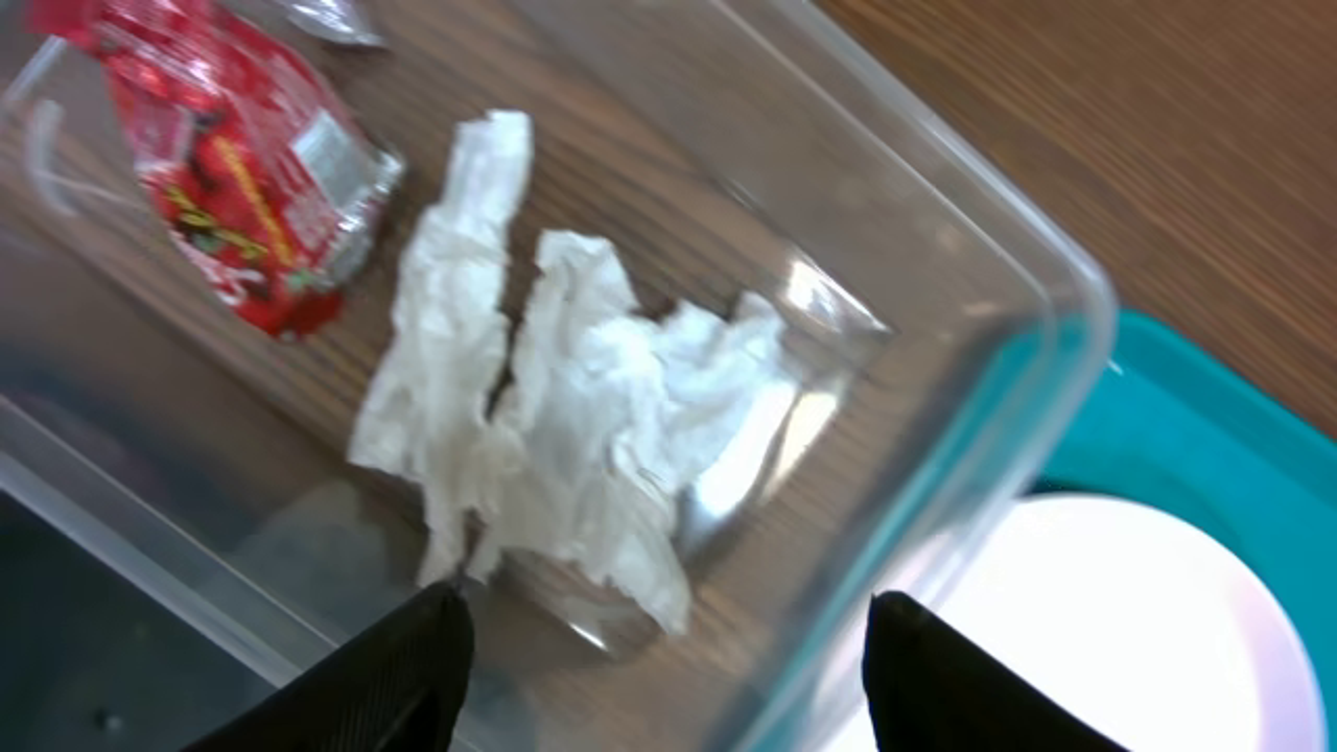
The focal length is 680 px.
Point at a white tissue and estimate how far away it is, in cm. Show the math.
Location: (420, 418)
Opposite edges: (396, 334), (503, 354)
Size in the image = sqrt((503 - 396)^2 + (354 - 334)^2) = 109 px
Actual size: about 3.5 cm
Distance = focal length * actual size / size in the image = 680 * 3.5 / 109 = 21.8 cm
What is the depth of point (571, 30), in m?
0.242
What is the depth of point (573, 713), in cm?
24.6
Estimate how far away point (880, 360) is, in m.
0.251
